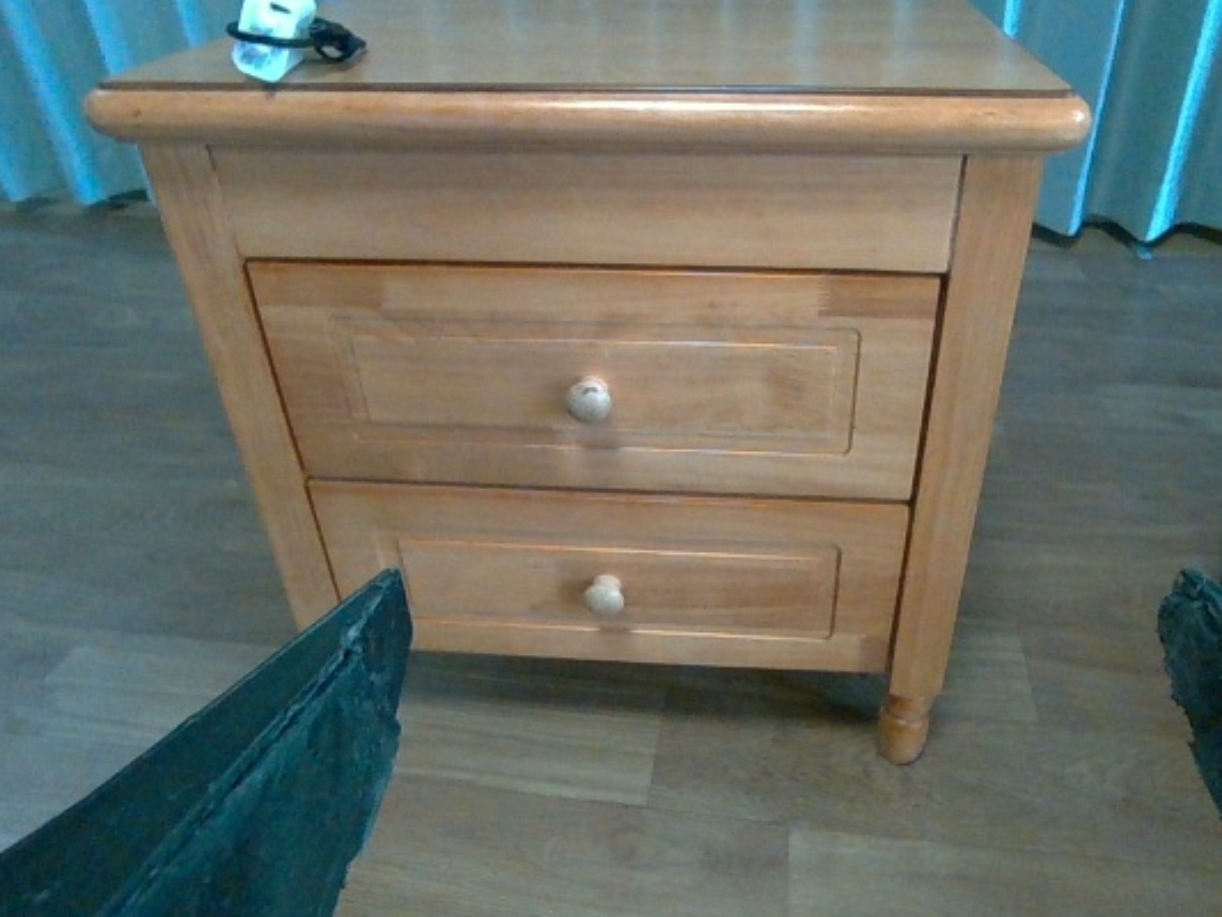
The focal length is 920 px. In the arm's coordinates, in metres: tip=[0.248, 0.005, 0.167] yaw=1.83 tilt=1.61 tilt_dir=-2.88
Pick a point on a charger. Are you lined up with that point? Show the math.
Charger: at (278, 28)
Where the gripper would land if lowered straight down: below the image
Gap right in the image: about -0.199 m
Gap up in the image: about 0.365 m
Image right, in the arm's axes = (cos(yaw), sin(yaw)) = (cos(1.83), sin(1.83)) = (-0.256, 0.967)
Image up, in the arm's axes = (-sin(yaw), cos(yaw)) = (-0.967, -0.256)
Move = gap right * image right + gap up * image up = -0.199 * (-0.256, 0.967) + 0.365 * (-0.967, -0.256) = (-0.302, -0.286) m
New position = tip + move = (0.248, 0.005) + (-0.302, -0.286) = (-0.054, -0.281) m
Length of the move = sqrt((-0.302)^2 + (-0.286)^2) = 0.416 m
Lined up (within 0.02 m)? 0.416 >= 0.02, so no
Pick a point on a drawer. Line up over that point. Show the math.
Drawer: at (594, 379)
Where the gripper would land if lowered straight down: below the image
Gap right in the image: about -0.068 m
Gap up in the image: about 0.374 m
Image right, in the arm's axes = (cos(yaw), sin(yaw)) = (cos(1.83), sin(1.83)) = (-0.256, 0.967)
Image up, in the arm's axes = (-sin(yaw), cos(yaw)) = (-0.967, -0.256)
Move = gap right * image right + gap up * image up = -0.068 * (-0.256, 0.967) + 0.374 * (-0.967, -0.256) = (-0.344, -0.162) m
New position = tip + move = (0.248, 0.005) + (-0.344, -0.162) = (-0.096, -0.157) m
Length of the move = sqrt((-0.344)^2 + (-0.162)^2) = 0.380 m
Lined up before moving (within 0.02 m)? 0.380 >= 0.02, so no
